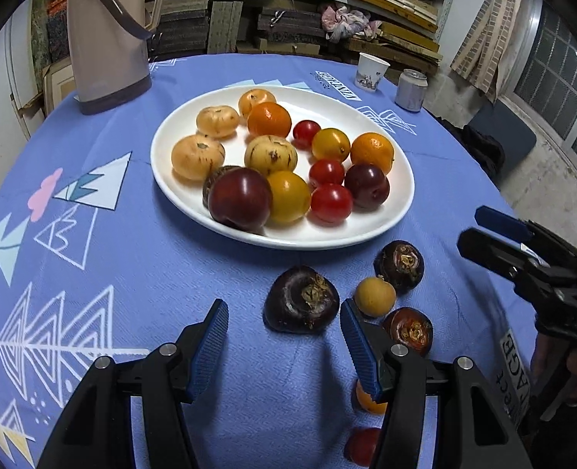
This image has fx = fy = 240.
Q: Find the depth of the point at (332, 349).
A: Looks like 14.0 centimeters.
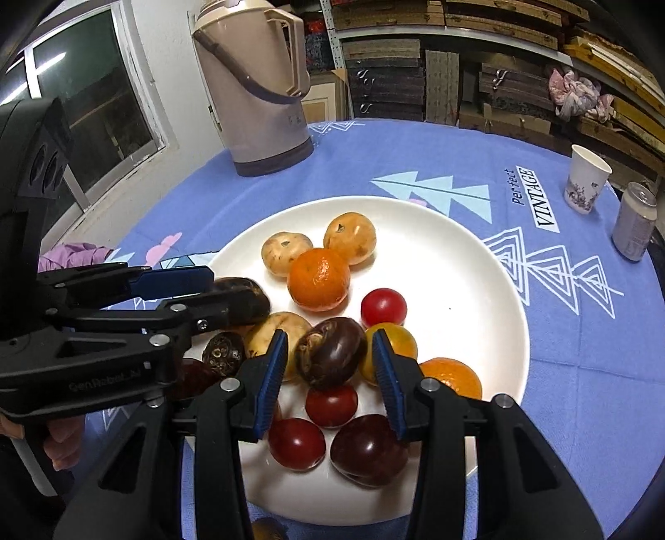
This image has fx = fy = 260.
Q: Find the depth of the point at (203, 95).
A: Looks like 105.6 centimeters.
